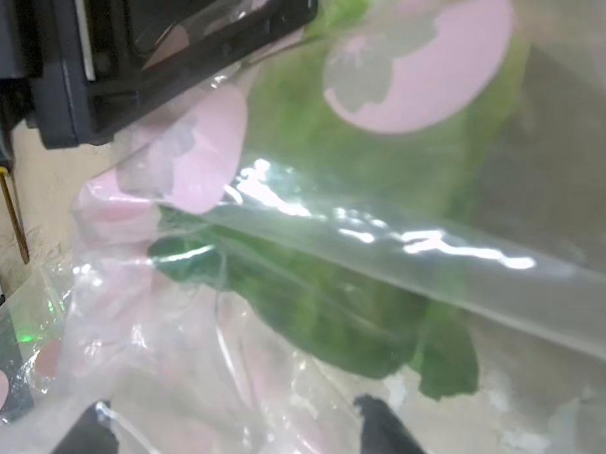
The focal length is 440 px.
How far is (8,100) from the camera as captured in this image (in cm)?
9.5

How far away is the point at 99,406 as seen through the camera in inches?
3.67

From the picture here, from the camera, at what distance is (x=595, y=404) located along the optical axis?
0.531ft

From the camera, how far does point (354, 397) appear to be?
17.7 centimetres

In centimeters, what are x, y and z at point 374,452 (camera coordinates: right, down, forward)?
(1.3, 4.0, 9.3)

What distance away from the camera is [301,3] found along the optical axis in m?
0.125

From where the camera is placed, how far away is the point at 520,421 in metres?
0.171

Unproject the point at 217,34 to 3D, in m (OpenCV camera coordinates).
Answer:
(-0.025, -0.053, 0.121)

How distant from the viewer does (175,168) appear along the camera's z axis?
119 mm

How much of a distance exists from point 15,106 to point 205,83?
52 millimetres

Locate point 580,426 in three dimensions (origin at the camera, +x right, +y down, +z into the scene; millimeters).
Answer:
(86, 58, 163)

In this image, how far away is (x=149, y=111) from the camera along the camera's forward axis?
0.376 feet

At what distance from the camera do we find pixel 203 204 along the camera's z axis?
11.7cm
